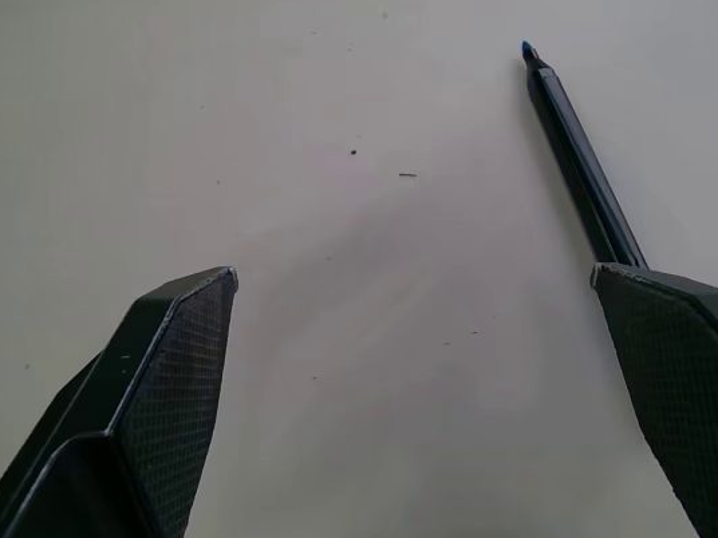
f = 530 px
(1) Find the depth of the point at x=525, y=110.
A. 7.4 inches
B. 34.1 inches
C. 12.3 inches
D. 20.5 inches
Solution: A
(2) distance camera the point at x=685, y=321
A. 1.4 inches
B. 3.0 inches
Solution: B
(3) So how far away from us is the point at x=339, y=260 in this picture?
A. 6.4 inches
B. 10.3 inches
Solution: A
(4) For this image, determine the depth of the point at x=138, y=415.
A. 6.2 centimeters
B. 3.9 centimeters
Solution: A
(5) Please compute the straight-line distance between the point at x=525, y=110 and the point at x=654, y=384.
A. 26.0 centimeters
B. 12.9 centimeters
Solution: B
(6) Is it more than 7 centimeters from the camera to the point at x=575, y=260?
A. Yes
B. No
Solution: A
